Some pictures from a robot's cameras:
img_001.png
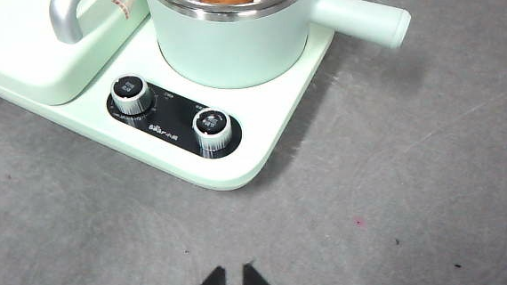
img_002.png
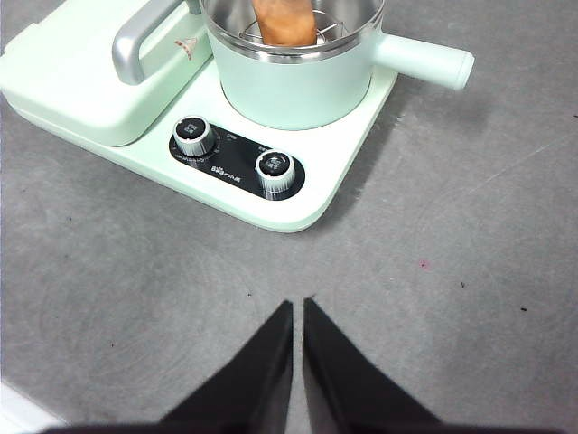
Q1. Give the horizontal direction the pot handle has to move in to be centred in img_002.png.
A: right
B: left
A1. B: left

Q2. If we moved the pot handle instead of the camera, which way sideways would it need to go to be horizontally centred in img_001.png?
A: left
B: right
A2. A: left

